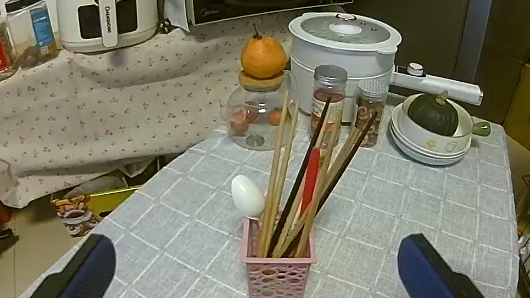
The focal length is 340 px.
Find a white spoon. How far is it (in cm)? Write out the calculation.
Position in the image: (247, 195)
Edge pixels: (232, 179), (261, 213)
Size in pixels = sqrt((261 - 232)^2 + (213 - 179)^2) = 45 px
Actual size: about 4.9 cm
Depth = focal length * actual size / size in pixels = 340 * 4.9 / 45 = 37.0 cm
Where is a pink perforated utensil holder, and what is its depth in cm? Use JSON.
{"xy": [280, 269], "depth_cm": 34.0}
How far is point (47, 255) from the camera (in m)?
0.70
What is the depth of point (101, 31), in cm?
62.5
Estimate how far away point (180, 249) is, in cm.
44.6
